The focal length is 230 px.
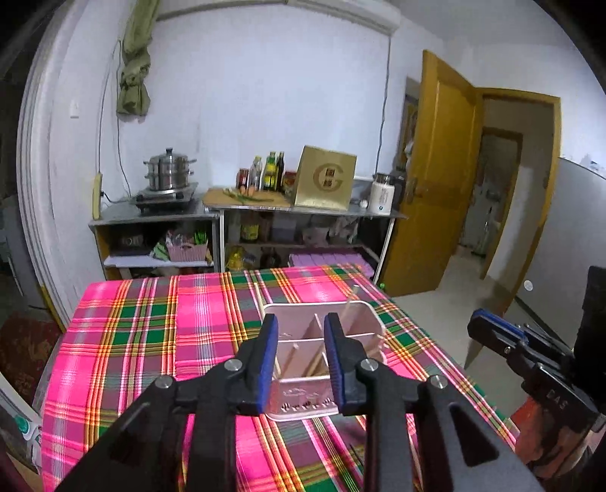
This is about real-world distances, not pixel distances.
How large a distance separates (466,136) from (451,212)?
65.1cm

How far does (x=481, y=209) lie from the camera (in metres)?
2.881

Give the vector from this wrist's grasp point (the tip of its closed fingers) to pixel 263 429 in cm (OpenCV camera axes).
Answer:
(-4.8, 19.2, 11.9)

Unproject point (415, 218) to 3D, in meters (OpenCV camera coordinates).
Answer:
(0.808, -0.294, 1.467)

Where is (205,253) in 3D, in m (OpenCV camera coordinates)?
(-0.480, -0.034, 1.133)

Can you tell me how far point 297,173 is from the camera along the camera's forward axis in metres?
1.167

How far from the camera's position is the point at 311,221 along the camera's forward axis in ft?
5.289

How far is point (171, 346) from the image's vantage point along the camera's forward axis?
1.134 ft

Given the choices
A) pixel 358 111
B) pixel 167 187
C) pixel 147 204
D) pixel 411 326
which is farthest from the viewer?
pixel 358 111

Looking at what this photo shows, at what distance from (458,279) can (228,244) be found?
2.481m

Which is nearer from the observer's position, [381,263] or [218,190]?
[218,190]

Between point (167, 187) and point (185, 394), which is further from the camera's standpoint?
point (167, 187)

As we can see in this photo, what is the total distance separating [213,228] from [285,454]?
1.020 meters

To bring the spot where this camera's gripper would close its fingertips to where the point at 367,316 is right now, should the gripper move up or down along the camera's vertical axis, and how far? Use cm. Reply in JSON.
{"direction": "down", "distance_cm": 4.3}

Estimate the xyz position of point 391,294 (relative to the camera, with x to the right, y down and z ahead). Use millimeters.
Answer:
(738, 275, 1757)

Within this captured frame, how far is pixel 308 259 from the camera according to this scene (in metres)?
1.523

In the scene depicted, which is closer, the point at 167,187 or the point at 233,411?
the point at 233,411

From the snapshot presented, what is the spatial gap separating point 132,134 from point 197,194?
2.155ft

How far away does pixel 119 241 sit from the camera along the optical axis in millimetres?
1020

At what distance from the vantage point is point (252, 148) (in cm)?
134.7

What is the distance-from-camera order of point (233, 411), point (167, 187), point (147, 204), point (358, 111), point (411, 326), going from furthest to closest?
1. point (358, 111)
2. point (167, 187)
3. point (147, 204)
4. point (411, 326)
5. point (233, 411)

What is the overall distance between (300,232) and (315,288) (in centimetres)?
105.1

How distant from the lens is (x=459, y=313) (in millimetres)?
1674

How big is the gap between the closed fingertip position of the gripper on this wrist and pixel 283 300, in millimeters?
390

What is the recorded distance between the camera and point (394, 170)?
1.670 m

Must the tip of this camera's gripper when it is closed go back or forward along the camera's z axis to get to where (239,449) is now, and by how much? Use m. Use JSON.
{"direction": "forward", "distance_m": 0.086}

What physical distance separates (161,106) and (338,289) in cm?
148.4
